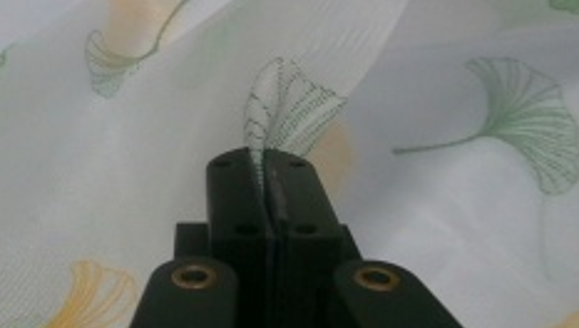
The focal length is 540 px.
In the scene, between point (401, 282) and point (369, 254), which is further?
point (369, 254)

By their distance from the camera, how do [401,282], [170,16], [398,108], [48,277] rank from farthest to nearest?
[170,16] > [398,108] > [48,277] > [401,282]

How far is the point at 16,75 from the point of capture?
0.670ft

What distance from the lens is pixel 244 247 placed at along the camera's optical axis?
8.9cm

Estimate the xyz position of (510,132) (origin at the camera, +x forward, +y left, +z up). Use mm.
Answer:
(186, -70, 9)

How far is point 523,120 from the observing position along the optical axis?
0.619ft

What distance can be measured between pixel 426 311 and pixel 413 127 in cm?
12.1

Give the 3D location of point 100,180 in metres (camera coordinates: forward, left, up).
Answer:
(0.180, 0.065, -0.006)

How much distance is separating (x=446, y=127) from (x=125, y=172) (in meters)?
0.11

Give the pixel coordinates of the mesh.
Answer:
[68,120]

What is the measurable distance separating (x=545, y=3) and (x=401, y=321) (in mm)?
183

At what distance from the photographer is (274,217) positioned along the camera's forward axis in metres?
0.09

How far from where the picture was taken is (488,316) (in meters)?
0.15

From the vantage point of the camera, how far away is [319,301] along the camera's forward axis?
0.283ft

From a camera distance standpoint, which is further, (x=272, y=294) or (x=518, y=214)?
(x=518, y=214)

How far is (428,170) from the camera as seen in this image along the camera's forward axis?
0.18 metres

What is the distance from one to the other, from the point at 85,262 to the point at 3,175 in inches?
1.94

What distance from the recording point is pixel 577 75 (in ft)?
0.65
